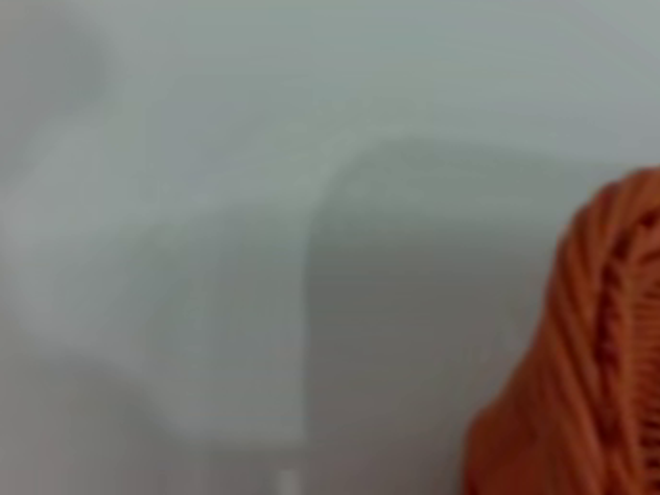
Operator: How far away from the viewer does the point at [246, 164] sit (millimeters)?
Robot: 317 millimeters
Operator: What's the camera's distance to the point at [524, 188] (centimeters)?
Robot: 33.6 centimeters
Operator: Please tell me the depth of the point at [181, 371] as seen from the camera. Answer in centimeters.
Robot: 30.9 centimeters
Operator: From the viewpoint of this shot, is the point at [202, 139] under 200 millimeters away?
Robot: no
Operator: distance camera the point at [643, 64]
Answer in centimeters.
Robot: 36.1 centimeters
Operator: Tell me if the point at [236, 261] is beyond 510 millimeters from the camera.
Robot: no
